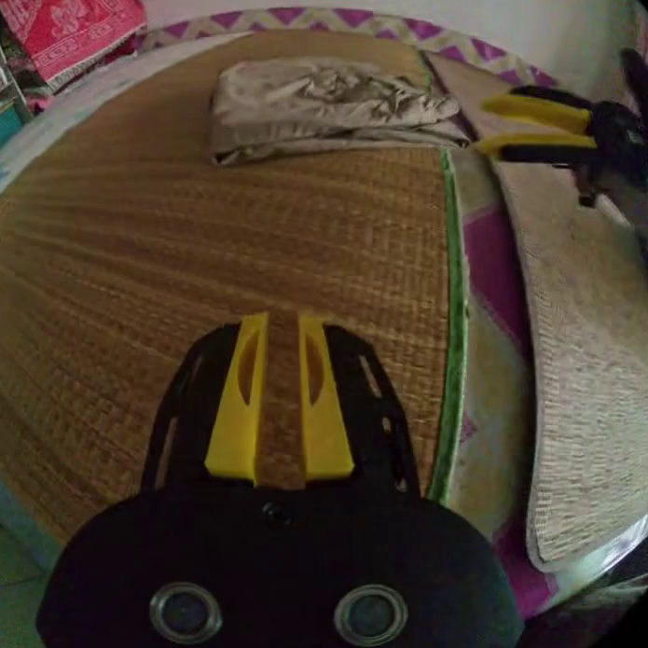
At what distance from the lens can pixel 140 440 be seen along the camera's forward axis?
14.7 cm

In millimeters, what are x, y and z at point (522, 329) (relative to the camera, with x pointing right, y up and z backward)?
(215, -8, -241)

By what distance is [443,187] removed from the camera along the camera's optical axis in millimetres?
280

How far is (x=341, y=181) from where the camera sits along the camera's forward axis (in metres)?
0.27

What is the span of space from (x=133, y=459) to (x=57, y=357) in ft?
0.43

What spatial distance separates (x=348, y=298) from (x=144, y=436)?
186 mm

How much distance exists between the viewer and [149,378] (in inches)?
6.53

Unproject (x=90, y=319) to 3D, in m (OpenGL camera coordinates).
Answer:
(-0.213, 0.002, -0.181)

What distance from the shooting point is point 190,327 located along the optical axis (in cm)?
18.6

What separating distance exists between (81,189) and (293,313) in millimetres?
408

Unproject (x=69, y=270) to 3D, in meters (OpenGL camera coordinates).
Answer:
(-0.283, 0.058, -0.201)

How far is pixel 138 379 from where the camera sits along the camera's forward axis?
0.16 m

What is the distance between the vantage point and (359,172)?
27.5 centimetres

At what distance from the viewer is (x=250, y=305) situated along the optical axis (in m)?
0.20

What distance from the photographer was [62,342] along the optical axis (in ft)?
0.55

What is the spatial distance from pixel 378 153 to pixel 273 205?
0.17m

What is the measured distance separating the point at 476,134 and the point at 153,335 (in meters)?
0.69
